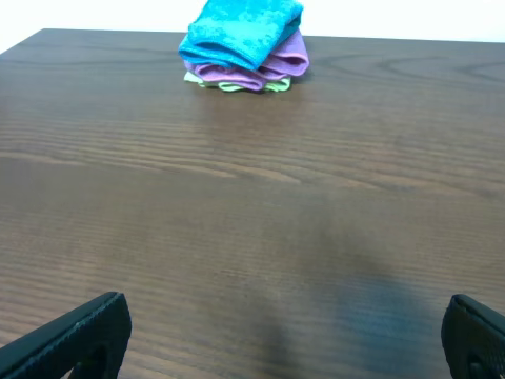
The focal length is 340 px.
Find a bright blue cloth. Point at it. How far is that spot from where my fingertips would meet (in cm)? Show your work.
Where the fingertips would meet: pixel (279, 311), depth ≈ 9.5 cm
Bright blue cloth: pixel (240, 27), depth ≈ 38.9 cm
Forward = object depth - fingertip depth = 38.9 - 9.5 = 29.4 cm
Right of the fingertips ≈ -4.8 cm
Down from the fingertips ≈ -21.9 cm
Total distance = √(forward² + right² + down²) = √(29.4² + (-4.8)² + (-21.9)²) = 37.0 cm
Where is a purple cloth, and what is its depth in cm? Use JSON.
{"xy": [286, 63], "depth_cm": 42.5}
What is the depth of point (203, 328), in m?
0.228
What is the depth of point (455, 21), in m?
0.536
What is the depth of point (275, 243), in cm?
27.4
